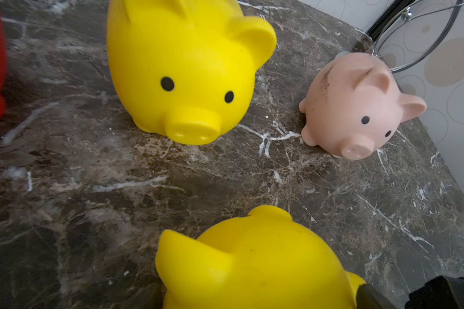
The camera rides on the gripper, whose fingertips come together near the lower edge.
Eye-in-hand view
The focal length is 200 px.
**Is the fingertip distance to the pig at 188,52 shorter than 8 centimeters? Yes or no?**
No

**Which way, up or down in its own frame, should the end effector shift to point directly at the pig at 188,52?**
Up

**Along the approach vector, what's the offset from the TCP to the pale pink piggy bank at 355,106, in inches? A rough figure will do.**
Roughly 6 inches

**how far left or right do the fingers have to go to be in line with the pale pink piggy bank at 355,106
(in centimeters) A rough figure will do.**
Right: 10 centimeters

